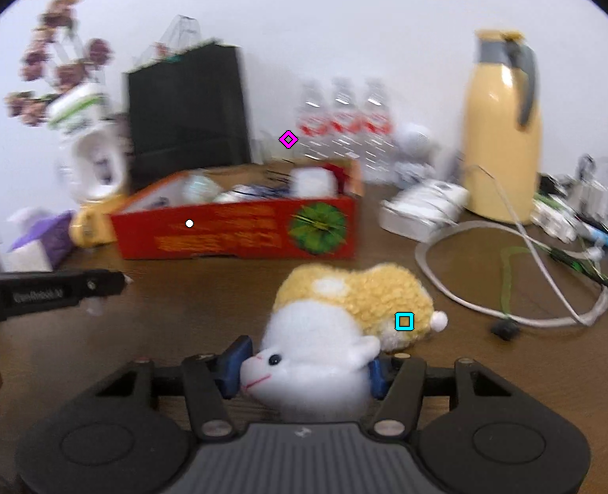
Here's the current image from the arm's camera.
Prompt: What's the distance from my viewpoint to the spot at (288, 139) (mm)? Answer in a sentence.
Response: Along the camera's viewing axis, the spot at (288, 139) is 599 mm out.

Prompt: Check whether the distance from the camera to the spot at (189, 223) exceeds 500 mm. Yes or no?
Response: No

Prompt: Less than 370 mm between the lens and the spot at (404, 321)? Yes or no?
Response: Yes

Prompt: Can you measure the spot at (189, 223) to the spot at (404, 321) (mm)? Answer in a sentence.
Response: Going straight from the spot at (189, 223) to the spot at (404, 321) covers 255 mm.

